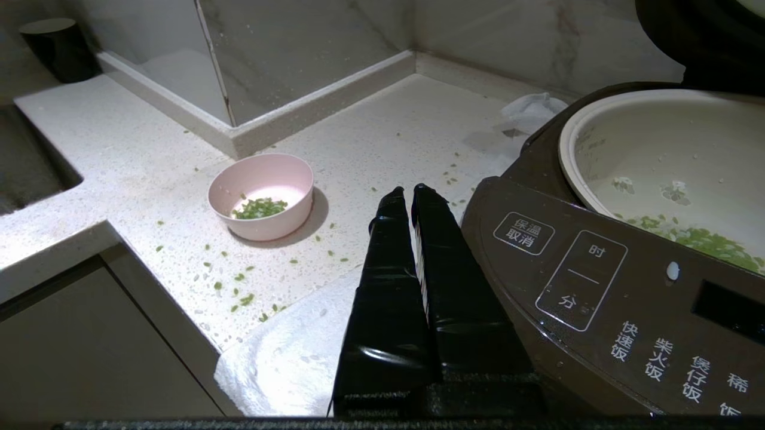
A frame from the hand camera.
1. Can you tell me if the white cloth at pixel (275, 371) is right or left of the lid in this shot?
Left
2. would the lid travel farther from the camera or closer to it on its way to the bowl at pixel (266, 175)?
Farther
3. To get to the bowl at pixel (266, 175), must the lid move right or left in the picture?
Left
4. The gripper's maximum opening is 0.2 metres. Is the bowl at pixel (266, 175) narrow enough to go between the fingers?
Yes
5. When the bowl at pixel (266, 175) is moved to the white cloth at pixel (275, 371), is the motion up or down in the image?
Down
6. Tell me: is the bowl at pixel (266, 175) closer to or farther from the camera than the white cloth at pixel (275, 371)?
Farther
